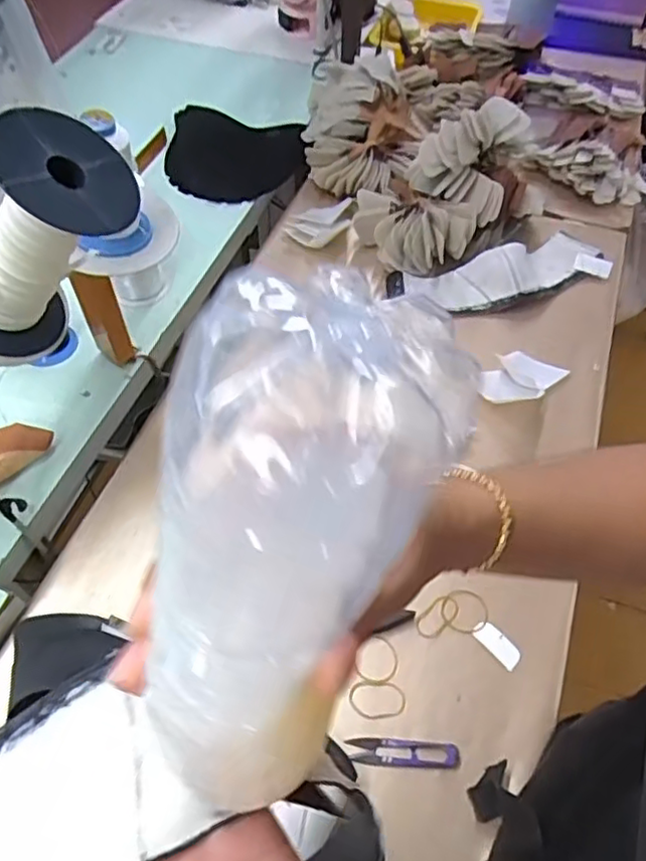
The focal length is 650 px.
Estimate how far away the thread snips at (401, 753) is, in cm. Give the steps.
Edge pixels: (347, 752), (460, 757)
Real span ~ 10.3 cm
Span in the image = sqrt((460 - 347)**2 + (757 - 752)**2) = 113 px
Distance = focal length * real span / span in the image = 650 * 10.3 / 113 = 59.2 cm
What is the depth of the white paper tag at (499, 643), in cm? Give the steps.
Edge pixels: (478, 626), (517, 664)
Real span ~ 5.5 cm
Span in the image = sqrt((517 - 478)**2 + (664 - 626)**2) = 54 px
Distance = focal length * real span / span in the image = 650 * 5.5 / 54 = 66.2 cm
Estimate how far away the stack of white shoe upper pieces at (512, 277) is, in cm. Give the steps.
Edge pixels: (392, 296), (585, 244)
Real span ~ 28.7 cm
Span in the image = sqrt((585 - 392)**2 + (296 - 244)**2) = 200 px
Distance = focal length * real span / span in the image = 650 * 28.7 / 200 = 93.3 cm
